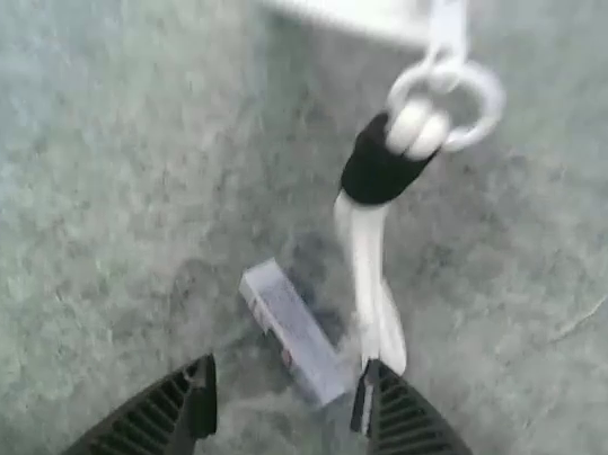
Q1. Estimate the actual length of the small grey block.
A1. 5.9 cm

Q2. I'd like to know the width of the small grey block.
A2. 1.6 cm

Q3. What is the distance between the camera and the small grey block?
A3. 19.2 cm

